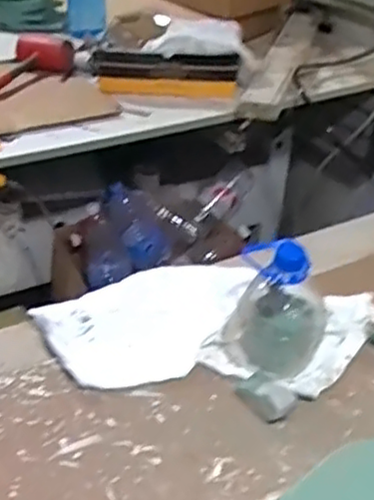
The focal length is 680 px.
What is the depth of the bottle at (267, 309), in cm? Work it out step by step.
Endpoints: (285, 238), (285, 379)
Actual span ≈ 15.1 cm
Span in the image = 379 - 238 = 141 px
Depth = focal length · actual span / span in the image = 680 · 15.1 / 141 = 72.8 cm
